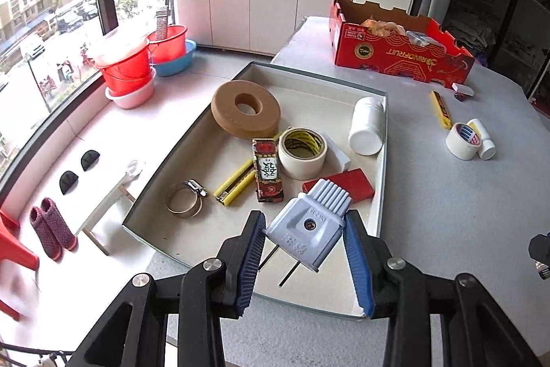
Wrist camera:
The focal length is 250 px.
Reading across the image the way English is read, which one comes later, the white bottle near (x=366, y=125) or the hose clamp near (x=184, y=201)?
a) the white bottle b) the hose clamp
Answer: a
Sweeping across the image from its left edge, which of the hose clamp near (x=184, y=201) or the white bottle near (x=366, y=125) would the gripper draw level with first?
a) the white bottle b) the hose clamp
Answer: b
To shove the grey tray near (x=380, y=203) toward the middle of the image, which side of it do you press on, left or right?
a) left b) right
Answer: b
